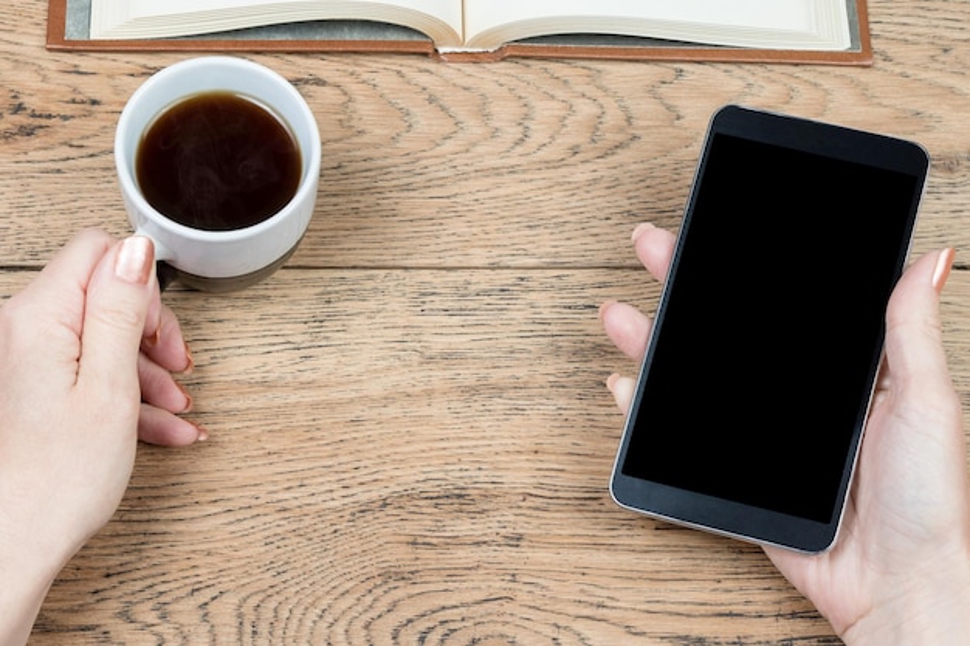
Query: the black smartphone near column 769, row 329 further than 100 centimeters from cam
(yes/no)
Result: no
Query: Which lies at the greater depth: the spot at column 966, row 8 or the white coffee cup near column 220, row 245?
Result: the spot at column 966, row 8
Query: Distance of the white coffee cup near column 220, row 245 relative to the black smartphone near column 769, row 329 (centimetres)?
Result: 21.6 centimeters
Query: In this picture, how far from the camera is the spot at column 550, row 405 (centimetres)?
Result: 69.9 centimeters
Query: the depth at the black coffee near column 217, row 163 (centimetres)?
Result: 66.1 centimeters
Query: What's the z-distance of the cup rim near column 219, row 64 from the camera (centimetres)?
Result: 64.7 centimeters
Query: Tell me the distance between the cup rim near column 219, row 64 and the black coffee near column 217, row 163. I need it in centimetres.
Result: 3.9 centimeters
